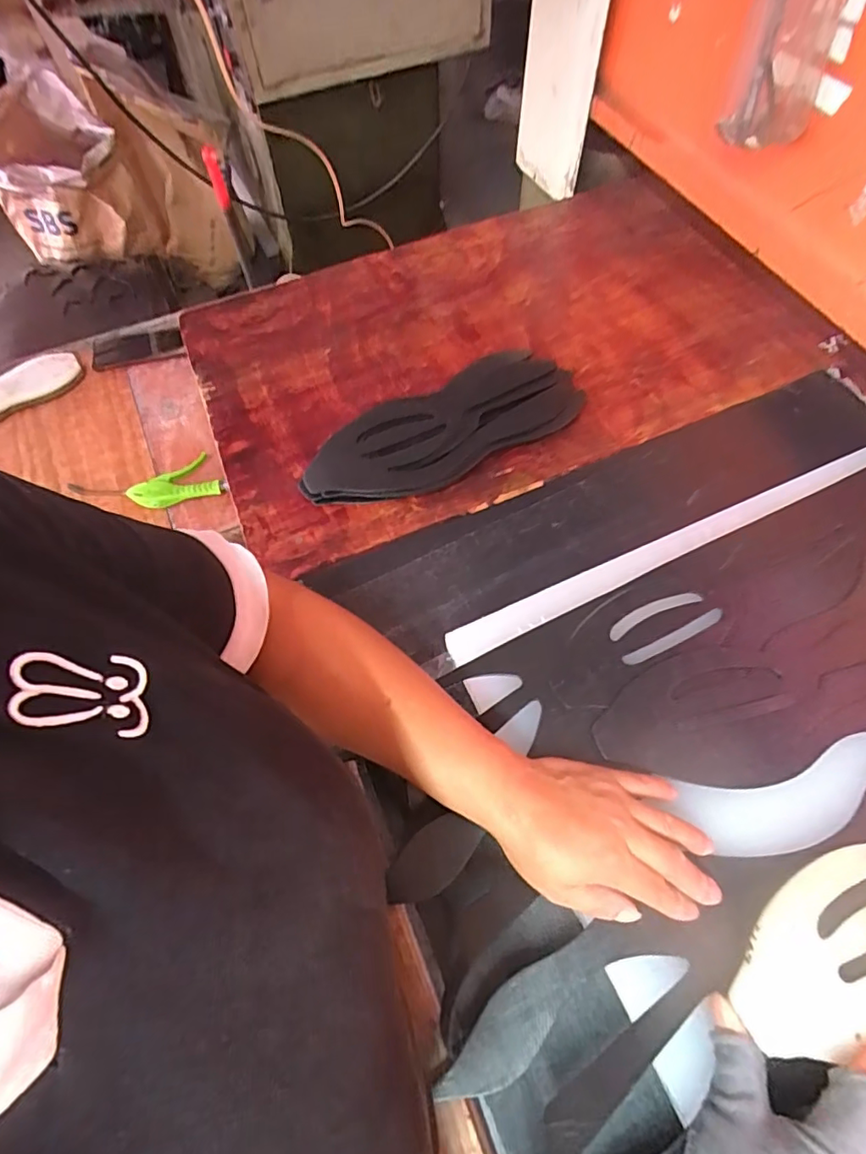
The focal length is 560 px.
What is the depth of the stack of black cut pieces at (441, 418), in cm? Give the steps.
Edges: (303, 494), (572, 375)
Real size: about 29.3 cm
Apparent size = sqrt((572 - 303)^2 + (494 - 375)^2) = 294 px
Depth = focal length * real size / apparent size = 560 * 29.3 / 294 = 55.8 cm
